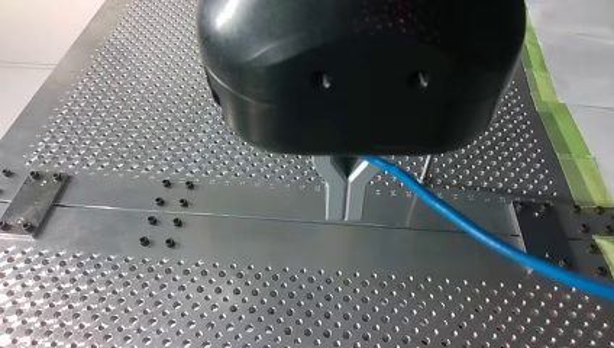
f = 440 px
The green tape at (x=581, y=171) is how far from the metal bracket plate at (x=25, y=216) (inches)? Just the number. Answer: 28.4
